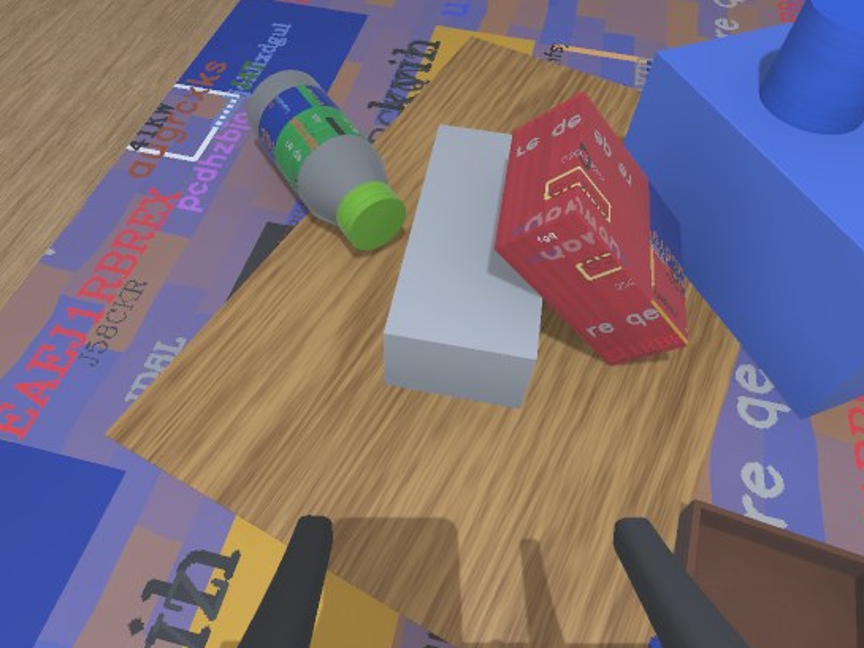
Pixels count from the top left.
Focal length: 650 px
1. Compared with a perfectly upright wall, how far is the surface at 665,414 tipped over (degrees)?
90
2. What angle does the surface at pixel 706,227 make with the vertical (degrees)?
0
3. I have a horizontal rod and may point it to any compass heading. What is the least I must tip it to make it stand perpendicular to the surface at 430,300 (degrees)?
90
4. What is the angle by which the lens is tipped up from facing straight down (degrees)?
36
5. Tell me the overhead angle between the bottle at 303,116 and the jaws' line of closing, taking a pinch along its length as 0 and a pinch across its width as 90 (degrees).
58
